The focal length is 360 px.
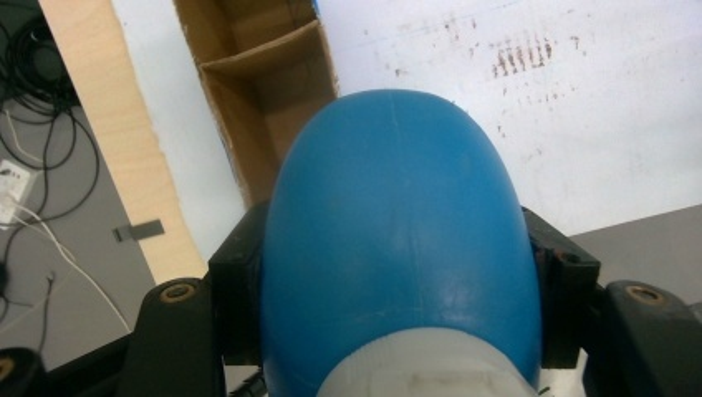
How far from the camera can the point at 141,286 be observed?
1193 millimetres

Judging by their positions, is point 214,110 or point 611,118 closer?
point 214,110

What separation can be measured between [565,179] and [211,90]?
1.419 feet

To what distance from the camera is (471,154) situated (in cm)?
8.2

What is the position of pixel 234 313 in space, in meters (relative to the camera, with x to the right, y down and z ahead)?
(-0.025, 0.024, 0.075)

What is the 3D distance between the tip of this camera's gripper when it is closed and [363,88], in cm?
35.2

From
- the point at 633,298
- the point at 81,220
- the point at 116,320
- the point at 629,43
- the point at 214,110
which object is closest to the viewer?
the point at 633,298

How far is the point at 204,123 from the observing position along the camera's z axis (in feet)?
1.477

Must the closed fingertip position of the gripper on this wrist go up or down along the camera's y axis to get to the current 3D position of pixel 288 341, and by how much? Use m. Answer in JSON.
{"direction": "down", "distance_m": 0.020}

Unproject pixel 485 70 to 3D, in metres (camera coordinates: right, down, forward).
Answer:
(0.162, -0.156, 0.432)

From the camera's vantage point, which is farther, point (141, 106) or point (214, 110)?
point (141, 106)

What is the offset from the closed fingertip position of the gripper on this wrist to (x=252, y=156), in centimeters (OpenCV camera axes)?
(-10.4, -4.9, 23.0)

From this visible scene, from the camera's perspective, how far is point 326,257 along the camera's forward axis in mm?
70

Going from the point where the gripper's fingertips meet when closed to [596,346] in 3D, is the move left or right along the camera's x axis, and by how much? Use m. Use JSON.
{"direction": "right", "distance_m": 0.039}

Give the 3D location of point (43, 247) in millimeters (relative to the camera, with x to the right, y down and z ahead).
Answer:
(-1006, 156, 1165)

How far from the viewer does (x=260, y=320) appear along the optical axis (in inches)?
3.00

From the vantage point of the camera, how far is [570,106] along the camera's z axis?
0.443m

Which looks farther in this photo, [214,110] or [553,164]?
[553,164]

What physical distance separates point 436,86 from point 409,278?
1.348 ft

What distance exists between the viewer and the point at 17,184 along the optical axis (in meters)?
1.116

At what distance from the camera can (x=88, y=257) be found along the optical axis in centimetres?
117.4

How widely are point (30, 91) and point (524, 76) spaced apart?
1.304m

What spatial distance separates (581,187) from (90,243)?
1358 mm

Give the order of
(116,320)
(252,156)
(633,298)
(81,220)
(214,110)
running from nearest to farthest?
(633,298)
(214,110)
(252,156)
(81,220)
(116,320)

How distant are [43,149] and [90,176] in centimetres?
15.2

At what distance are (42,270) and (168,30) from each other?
118.8cm

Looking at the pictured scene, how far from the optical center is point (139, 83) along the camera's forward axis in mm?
439
